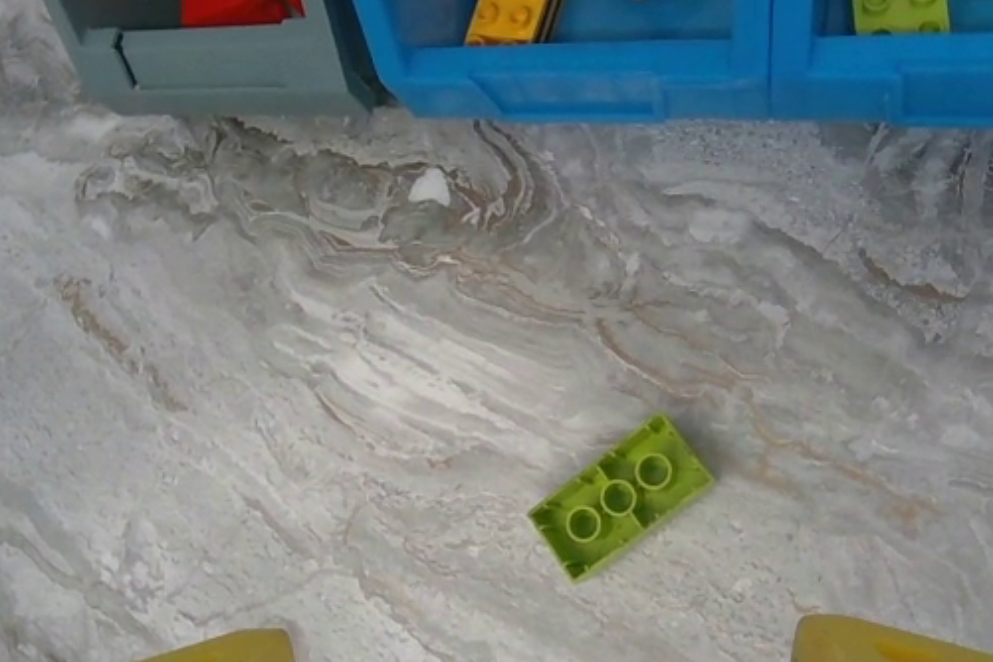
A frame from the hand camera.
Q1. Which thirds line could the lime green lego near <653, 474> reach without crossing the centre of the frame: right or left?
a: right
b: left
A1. a

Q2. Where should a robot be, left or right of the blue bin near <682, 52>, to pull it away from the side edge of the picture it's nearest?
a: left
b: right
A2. a

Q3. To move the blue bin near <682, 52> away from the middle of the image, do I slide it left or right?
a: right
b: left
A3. a

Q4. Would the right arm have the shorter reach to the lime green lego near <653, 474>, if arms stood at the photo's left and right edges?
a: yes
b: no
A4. a

